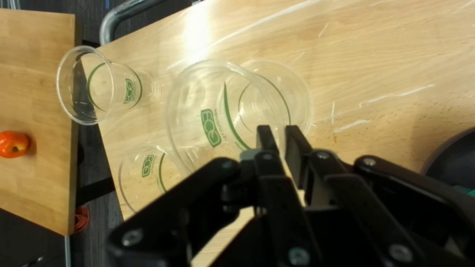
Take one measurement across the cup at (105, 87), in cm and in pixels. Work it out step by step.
Actual size ≈ 8.6 cm
Edge pixels: (88, 125), (117, 63)
Size in pixels = √((117 - 88)² + (125 - 63)²) = 68 px
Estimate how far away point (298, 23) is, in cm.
34.0
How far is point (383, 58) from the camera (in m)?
0.313
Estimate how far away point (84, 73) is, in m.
0.473
